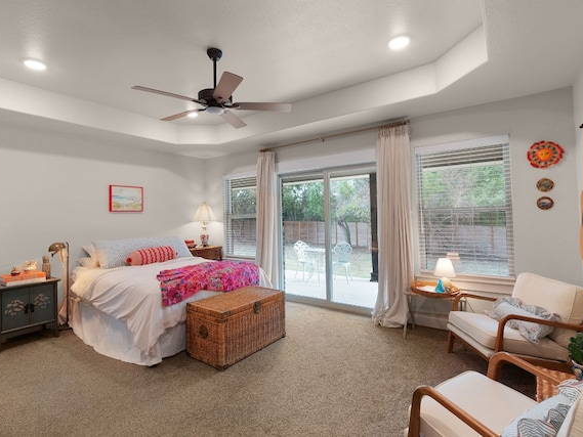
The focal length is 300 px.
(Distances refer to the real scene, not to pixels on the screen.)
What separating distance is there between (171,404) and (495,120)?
13.3ft

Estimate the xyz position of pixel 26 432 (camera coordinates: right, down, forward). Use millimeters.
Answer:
(-1701, 1371, 1876)

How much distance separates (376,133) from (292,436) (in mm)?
3483

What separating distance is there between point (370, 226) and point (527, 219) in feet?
5.55

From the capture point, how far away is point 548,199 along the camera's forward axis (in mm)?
3100

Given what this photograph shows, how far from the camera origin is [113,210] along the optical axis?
4458 mm

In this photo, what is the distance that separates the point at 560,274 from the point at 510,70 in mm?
2003

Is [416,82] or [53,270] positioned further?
[53,270]

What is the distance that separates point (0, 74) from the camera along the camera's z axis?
9.69 feet

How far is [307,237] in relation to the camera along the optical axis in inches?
190

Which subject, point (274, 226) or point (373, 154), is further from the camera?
point (274, 226)

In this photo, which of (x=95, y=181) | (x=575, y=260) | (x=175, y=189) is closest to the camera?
(x=575, y=260)

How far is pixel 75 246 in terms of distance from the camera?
4060mm

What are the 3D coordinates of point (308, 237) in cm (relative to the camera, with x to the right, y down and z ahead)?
(27, 31, 483)

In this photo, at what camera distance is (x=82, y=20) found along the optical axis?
7.27 feet

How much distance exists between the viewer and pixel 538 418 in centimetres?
111

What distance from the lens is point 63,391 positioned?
7.64ft

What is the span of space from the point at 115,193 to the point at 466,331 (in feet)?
15.6

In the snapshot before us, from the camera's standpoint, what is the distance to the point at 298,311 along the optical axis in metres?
4.36

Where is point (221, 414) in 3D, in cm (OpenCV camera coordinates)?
(-48, 135, 206)

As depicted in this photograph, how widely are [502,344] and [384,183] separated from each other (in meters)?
2.09

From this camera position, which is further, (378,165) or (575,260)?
(378,165)

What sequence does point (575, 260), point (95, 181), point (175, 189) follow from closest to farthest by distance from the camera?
point (575, 260), point (95, 181), point (175, 189)
